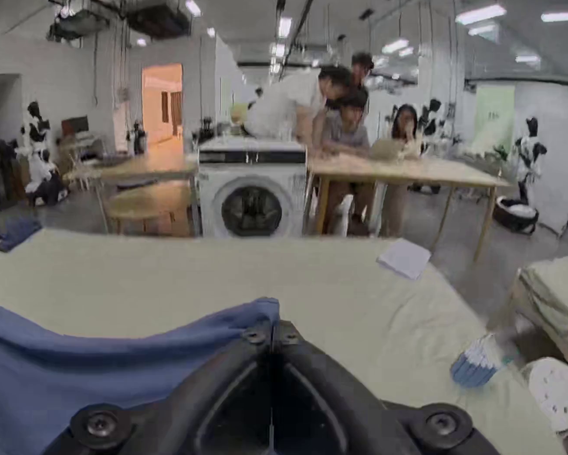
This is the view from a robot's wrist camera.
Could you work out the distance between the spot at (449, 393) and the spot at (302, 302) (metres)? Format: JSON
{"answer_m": 0.424}
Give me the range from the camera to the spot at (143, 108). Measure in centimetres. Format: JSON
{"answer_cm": 524.1}
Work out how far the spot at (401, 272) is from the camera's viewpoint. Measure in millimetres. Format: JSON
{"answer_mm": 747}
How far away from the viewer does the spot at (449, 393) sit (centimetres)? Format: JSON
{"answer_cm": 36.0}
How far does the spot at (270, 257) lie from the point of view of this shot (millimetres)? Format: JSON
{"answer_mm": 824}
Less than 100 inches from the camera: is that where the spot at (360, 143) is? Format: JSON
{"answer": true}
